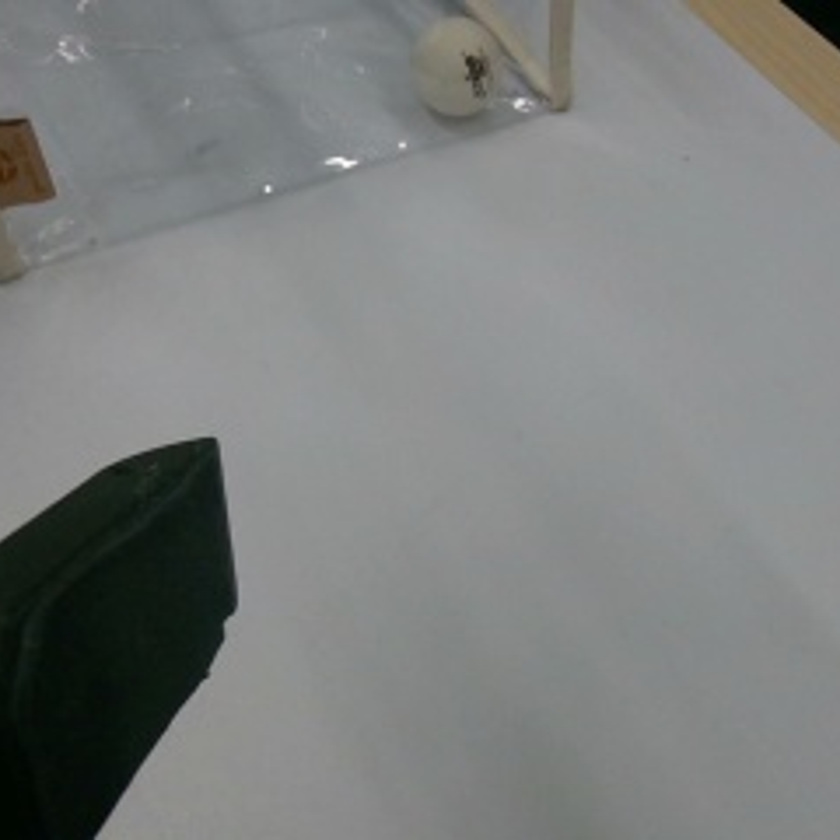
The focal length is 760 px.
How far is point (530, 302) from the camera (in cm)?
29.5
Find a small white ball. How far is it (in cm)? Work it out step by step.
Location: (456, 68)
Edge pixels: (414, 66), (491, 66)
Size in pixels = 491 - 414 = 77 px
Actual size ≈ 3.3 cm
Distance = focal length × actual size / size in pixels = 760 × 3.3 / 77 = 32.6 cm
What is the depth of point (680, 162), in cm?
35.3
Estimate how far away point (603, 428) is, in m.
0.269
